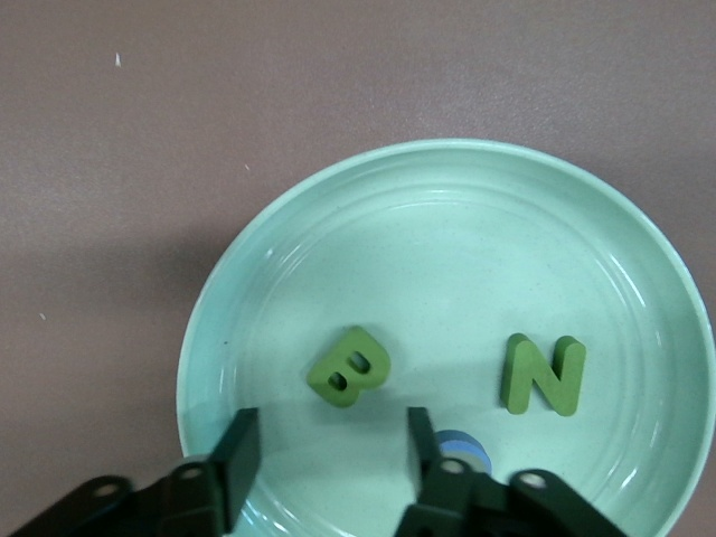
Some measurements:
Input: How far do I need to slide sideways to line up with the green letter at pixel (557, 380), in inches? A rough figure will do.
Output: right 4 in
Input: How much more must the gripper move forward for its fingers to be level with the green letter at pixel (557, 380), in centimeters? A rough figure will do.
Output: 1 cm
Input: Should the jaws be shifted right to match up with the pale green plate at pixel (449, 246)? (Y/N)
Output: Y
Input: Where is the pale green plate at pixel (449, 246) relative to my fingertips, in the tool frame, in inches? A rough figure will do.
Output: right 2 in, up 3 in, forward 1 in
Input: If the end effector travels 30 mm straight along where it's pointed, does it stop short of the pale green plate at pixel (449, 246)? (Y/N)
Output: N
